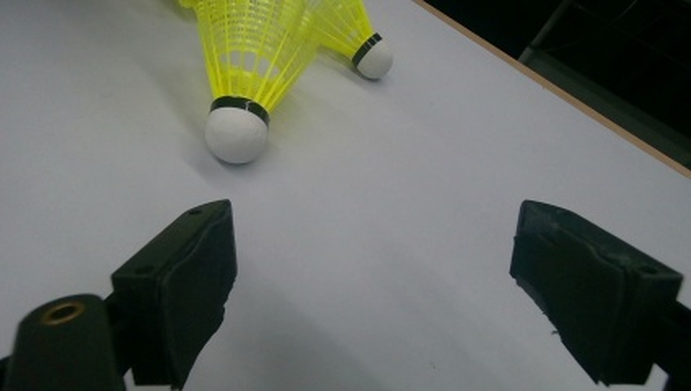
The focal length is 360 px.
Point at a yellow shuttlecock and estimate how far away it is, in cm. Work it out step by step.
Location: (349, 36)
Edges: (330, 48), (371, 24)
Size in the image = √((371 − 330)² + (48 − 24)²) = 48 px
Real size ≈ 3.2 cm
Depth = focal length × real size ÷ size in the image = 360 × 3.2 ÷ 48 = 24.0 cm
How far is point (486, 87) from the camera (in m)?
0.320
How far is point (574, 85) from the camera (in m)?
1.442
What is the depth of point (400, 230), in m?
0.173
